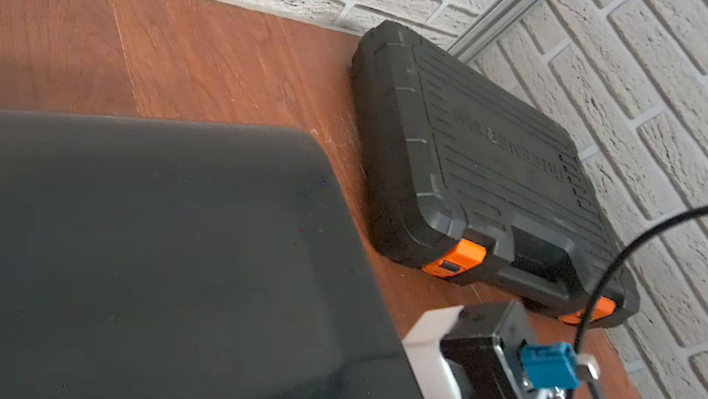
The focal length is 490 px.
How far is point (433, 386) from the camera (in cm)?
22.3
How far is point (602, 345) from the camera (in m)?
0.63
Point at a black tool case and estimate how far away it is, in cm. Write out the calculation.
Position in the image: (472, 165)
Edges: (358, 117), (602, 271)
Size in the image = √((602 − 358)² + (271 − 117)²) = 289 px
Actual size ≈ 32.0 cm
Depth = focal length × actual size / size in the image = 490 × 32.0 / 289 = 54.3 cm
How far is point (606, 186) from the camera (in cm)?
69.1
